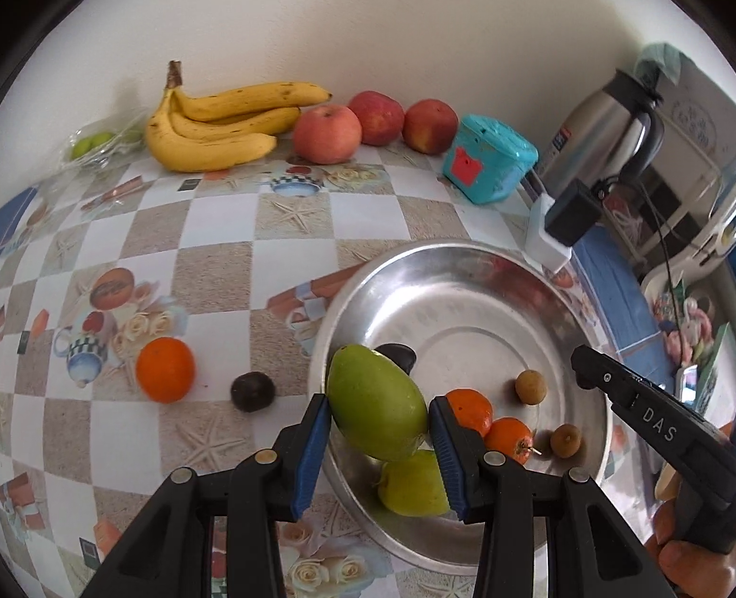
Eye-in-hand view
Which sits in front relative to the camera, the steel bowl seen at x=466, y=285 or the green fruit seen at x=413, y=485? The green fruit is nearer.
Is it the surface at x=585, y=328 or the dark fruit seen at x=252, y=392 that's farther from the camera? It would be the surface at x=585, y=328.
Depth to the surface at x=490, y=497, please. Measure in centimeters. 5.8 cm or so.
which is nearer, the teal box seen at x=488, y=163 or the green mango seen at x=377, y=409 The green mango is closer to the camera.
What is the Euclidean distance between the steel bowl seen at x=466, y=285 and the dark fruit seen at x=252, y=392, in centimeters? About 17.9 cm apart.
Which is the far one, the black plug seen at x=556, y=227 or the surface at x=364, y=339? I think the black plug seen at x=556, y=227.
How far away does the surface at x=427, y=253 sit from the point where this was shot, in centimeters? Depth: 20.8 cm.
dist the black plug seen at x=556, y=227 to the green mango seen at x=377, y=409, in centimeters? About 27.7 cm apart.
